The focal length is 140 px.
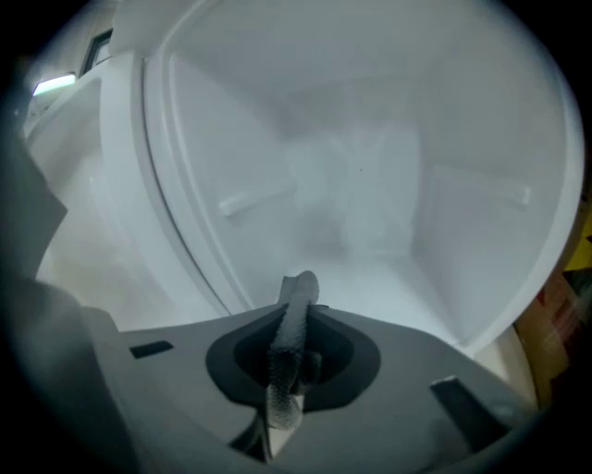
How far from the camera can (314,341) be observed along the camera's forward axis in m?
0.078

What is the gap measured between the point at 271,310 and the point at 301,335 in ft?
0.085

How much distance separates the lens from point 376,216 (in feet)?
0.632

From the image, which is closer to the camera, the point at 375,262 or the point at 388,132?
the point at 388,132

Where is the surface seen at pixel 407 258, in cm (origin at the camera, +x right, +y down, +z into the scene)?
(18.4, 4.0, 19.8)

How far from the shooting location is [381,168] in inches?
6.48

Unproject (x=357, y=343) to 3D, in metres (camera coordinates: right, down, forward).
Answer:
(0.028, 0.051, 0.052)

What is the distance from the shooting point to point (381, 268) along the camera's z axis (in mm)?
214

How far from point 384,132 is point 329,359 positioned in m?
0.244

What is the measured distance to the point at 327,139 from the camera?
0.167 metres

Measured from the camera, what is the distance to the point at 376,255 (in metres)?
0.214

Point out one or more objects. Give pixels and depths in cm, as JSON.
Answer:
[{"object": "cloth", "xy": [293, 325], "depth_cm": 8.0}]

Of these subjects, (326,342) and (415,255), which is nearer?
(326,342)

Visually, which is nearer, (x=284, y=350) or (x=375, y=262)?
(x=284, y=350)

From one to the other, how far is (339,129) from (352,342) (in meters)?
0.220

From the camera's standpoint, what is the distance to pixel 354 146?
16.3 cm

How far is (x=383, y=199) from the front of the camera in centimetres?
18.0
